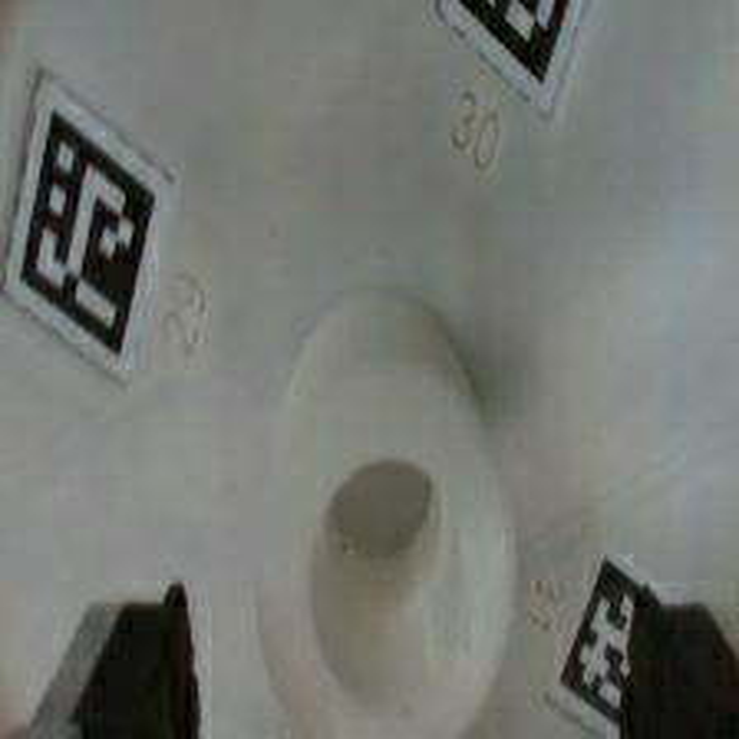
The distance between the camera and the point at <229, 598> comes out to 11.2 centimetres.
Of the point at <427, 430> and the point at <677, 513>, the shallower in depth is the point at <427, 430>.
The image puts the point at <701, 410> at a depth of 11.0 centimetres.
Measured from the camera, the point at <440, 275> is 10.3 centimetres away.
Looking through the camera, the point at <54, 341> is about 10.3 centimetres away.
